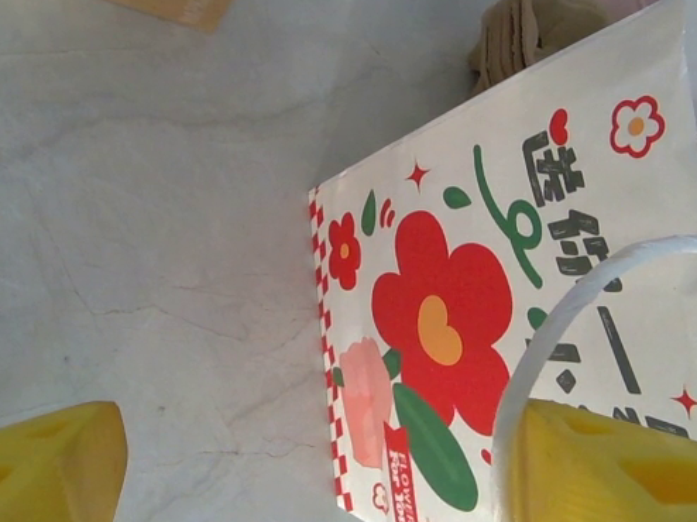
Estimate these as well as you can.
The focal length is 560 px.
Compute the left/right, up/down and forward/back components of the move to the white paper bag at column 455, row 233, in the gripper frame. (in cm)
6.4 centimetres to the right; 4.0 centimetres down; 14.9 centimetres forward.

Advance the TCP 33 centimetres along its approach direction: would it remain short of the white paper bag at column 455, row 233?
No.

